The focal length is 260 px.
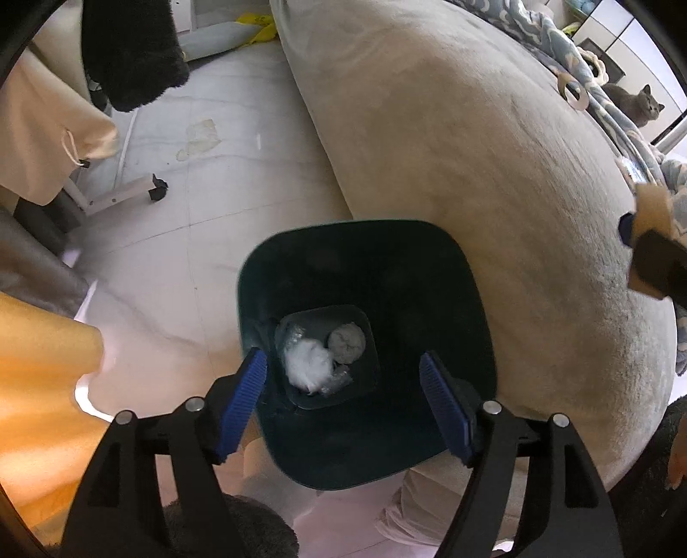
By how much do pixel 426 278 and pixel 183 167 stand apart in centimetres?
59.9

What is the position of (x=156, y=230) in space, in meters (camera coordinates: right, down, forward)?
(-0.398, -0.116, 0.458)

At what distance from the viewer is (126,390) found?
357 mm

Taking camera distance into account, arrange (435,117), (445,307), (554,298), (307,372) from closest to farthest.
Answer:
(554,298) < (435,117) < (445,307) < (307,372)

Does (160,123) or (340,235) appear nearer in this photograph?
(340,235)

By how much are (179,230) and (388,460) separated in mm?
541

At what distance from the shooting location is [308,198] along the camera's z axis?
550 mm

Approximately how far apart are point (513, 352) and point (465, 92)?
248 millimetres

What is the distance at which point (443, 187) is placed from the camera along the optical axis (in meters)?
0.234

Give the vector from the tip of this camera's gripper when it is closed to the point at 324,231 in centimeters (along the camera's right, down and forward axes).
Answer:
(-1.5, -8.2, 10.1)

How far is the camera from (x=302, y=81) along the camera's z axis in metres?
0.523

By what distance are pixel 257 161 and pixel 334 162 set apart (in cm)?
21.6

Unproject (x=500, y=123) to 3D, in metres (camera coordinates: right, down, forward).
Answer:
(0.136, -0.138, 0.165)

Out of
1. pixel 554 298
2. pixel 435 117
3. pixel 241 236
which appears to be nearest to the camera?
pixel 554 298

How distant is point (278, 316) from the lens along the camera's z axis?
17.08 inches

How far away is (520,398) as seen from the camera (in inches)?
7.32

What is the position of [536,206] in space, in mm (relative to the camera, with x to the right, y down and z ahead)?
(149, -60, 156)

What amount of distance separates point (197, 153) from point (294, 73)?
0.350 meters

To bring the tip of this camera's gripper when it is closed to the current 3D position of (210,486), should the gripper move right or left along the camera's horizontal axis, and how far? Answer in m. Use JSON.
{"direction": "left", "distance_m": 0.030}

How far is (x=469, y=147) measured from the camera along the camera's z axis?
196 millimetres

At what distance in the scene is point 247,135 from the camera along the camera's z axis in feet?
1.888

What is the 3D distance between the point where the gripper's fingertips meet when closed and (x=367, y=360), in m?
0.335

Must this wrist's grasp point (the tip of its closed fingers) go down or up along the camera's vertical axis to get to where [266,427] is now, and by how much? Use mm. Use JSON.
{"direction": "down", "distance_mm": 75}

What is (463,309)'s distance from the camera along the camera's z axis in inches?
10.10

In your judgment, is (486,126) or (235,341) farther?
(235,341)

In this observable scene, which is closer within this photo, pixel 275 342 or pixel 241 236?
pixel 275 342

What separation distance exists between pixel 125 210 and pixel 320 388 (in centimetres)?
59.0
